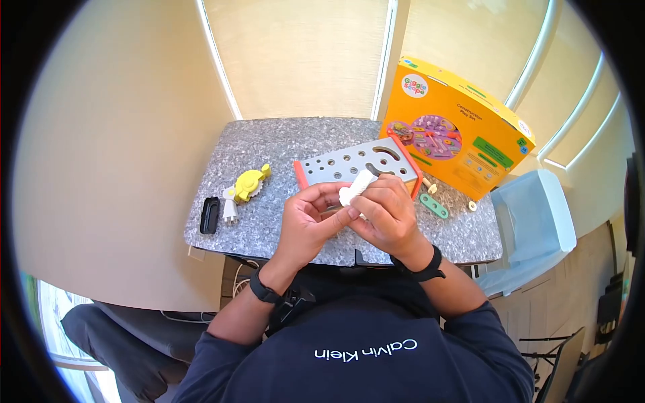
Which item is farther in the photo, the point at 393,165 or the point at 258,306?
the point at 393,165

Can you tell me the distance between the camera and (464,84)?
0.328 metres

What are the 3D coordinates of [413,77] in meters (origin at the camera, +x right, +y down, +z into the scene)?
(0.194, -0.284, 0.367)

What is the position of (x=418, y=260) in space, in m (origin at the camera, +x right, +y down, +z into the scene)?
(0.138, 0.084, 0.281)

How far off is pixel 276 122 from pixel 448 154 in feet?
1.854

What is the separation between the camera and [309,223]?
0.264 meters

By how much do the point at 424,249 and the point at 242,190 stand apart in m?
0.449

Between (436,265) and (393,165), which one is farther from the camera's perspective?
(393,165)

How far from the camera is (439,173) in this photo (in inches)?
22.20

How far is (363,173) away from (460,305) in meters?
0.293

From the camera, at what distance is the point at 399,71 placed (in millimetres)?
373

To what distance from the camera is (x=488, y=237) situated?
486 millimetres

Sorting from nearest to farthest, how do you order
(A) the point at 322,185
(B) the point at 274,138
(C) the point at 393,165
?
(A) the point at 322,185
(C) the point at 393,165
(B) the point at 274,138

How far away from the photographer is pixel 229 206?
0.493 m

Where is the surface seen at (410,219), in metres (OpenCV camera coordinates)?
(0.099, 0.017, 0.230)

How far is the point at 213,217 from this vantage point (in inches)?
19.91

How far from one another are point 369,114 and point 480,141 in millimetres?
789

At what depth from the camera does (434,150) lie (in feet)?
1.643

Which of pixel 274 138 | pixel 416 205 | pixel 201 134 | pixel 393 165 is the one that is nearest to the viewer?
pixel 393 165

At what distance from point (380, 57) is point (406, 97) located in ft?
1.794

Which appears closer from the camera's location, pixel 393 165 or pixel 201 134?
pixel 393 165

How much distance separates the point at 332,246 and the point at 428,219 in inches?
10.75

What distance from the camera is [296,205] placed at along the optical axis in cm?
26.5
